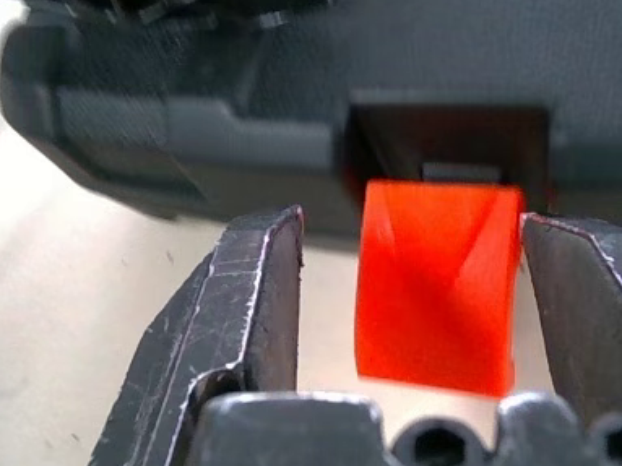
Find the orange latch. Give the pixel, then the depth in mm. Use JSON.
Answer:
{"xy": [434, 286], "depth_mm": 113}

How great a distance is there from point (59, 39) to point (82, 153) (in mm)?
28

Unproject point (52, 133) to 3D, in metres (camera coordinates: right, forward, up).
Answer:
(-0.061, 0.156, 0.024)

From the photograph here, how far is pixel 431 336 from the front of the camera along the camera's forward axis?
0.371 ft

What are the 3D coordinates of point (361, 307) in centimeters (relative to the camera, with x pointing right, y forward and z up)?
(1.0, 11.9, -1.4)

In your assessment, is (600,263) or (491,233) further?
(491,233)

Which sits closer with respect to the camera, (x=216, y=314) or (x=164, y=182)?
(x=216, y=314)

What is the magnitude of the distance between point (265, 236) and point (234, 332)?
0.76 inches

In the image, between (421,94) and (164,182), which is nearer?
(421,94)

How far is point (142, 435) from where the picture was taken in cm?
6.2

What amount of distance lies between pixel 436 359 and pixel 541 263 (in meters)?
0.027

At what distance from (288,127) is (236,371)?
0.070m

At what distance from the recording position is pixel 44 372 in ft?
0.621

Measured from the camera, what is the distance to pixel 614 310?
2.76 inches

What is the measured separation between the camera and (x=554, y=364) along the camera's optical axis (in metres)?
0.090

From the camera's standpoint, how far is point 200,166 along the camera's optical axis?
138 mm

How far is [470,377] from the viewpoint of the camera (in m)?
0.110

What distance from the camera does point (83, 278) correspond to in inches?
7.71
